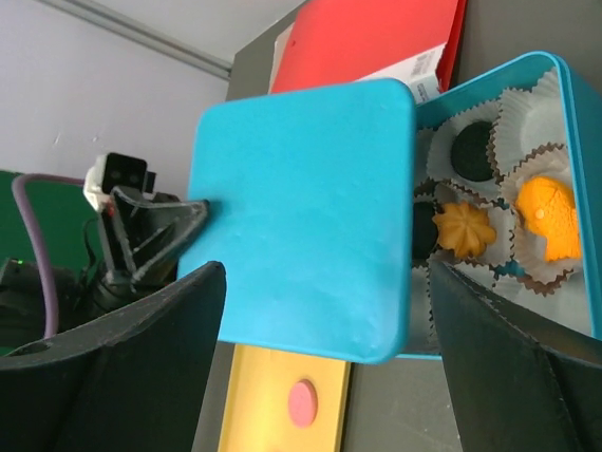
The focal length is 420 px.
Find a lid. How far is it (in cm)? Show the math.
Pixel: (303, 173)
Edges: (293, 351), (300, 92)
Size in the image = sqrt((300 - 293)**2 + (351 - 92)**2) = 259 px
Actual size ~ 17.8 cm
Distance from the camera = focal length * actual size / size in the image = 420 * 17.8 / 259 = 28.9 cm
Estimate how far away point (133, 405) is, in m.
0.08
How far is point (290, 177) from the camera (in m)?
0.29
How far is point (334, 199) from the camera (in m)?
0.27
